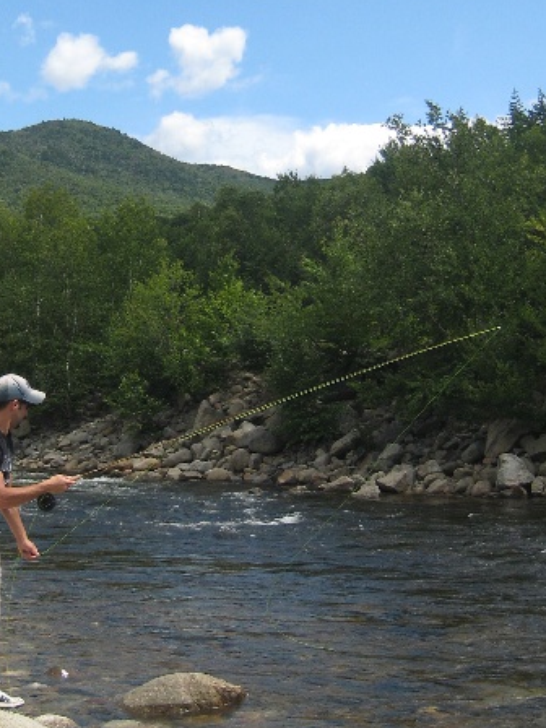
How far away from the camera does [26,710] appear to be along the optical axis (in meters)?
8.61

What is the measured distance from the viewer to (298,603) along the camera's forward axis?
12671 millimetres

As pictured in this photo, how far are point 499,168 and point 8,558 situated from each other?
20865 millimetres

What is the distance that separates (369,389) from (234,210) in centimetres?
4665

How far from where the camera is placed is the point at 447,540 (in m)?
17.2

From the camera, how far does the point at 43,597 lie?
1296cm

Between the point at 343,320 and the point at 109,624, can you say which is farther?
the point at 343,320

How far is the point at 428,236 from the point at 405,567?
1609 cm

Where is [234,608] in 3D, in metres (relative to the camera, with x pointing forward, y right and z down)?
(12.43, -0.44, 2.73)

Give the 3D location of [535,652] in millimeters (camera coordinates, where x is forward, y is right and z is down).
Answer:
(10304, 2383, 2612)

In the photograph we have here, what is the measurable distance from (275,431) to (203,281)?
32.6m

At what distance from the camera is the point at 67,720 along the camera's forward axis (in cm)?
832

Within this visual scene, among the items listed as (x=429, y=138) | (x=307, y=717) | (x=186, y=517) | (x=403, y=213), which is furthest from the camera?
(x=429, y=138)

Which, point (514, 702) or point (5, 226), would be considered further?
point (5, 226)

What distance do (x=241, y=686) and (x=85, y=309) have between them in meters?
40.2

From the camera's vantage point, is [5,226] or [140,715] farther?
[5,226]

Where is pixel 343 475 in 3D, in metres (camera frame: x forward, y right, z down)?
(27.27, 1.73, 2.73)

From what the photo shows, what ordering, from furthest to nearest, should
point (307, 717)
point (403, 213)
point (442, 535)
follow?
point (403, 213) → point (442, 535) → point (307, 717)

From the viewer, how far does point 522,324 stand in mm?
26763

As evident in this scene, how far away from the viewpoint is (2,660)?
32.8ft

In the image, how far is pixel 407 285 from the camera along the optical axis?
29401 mm

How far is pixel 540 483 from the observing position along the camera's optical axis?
75.2ft

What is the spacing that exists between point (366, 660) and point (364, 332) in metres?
21.8
